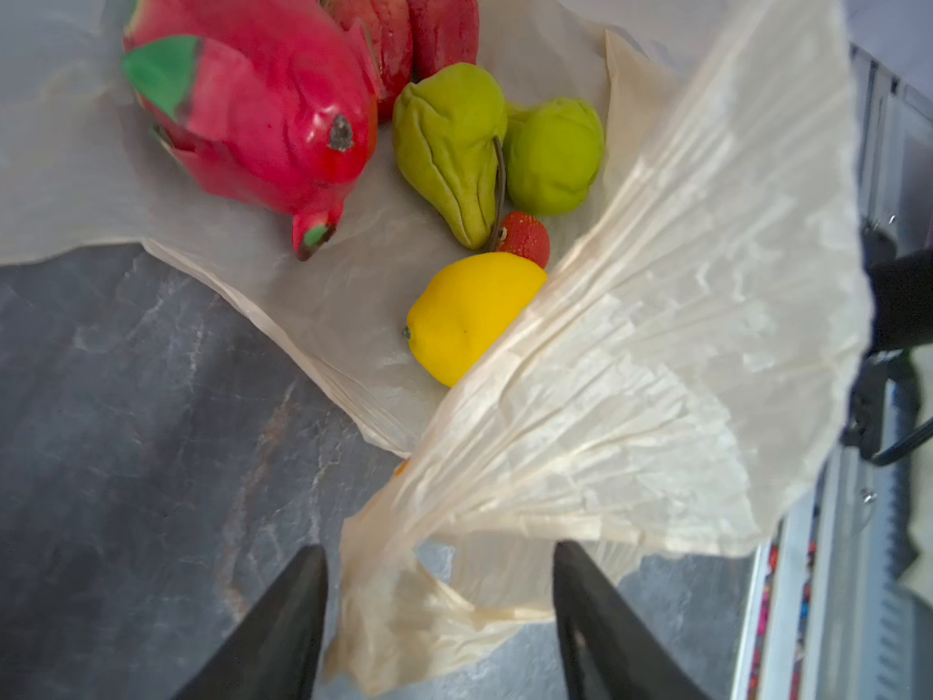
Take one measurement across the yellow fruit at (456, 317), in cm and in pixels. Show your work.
Actual size: about 7.0 cm
Opposite edges: (419, 361), (512, 254)
Size in the image = sqrt((512 - 419)^2 + (361 - 254)^2) = 142 px
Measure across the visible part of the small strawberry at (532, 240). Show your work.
Actual size: about 3.1 cm
Opposite edges: (501, 228), (550, 247)
Size in the image = sqrt((550 - 501)^2 + (247 - 228)^2) = 53 px
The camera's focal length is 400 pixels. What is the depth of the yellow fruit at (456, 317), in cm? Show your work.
Distance = focal length * actual size / size in the image = 400 * 7.0 / 142 = 19.7 cm
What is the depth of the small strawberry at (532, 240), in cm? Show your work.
Distance = focal length * actual size / size in the image = 400 * 3.1 / 53 = 23.4 cm
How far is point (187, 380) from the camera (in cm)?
20.1
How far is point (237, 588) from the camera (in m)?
0.18
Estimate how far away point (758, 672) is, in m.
0.24
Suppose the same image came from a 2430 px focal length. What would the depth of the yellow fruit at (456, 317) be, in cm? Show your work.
Distance = focal length * actual size / size in the image = 2430 * 7.0 / 142 = 119.8 cm
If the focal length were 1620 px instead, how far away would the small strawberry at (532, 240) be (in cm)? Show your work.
Distance = focal length * actual size / size in the image = 1620 * 3.1 / 53 = 94.8 cm
